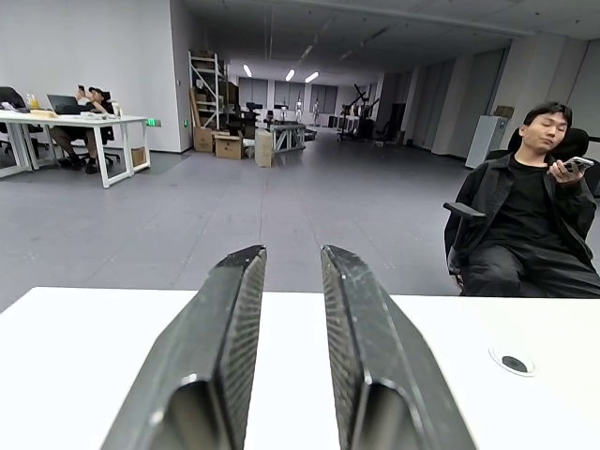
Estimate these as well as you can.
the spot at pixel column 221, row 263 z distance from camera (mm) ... 78
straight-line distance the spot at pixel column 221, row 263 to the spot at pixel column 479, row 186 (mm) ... 1372
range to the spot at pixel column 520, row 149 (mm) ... 1103
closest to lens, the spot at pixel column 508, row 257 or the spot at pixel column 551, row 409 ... spot at pixel column 551, row 409
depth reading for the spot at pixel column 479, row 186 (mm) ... 1188
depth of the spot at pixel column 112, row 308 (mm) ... 411
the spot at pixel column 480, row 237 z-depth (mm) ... 1123
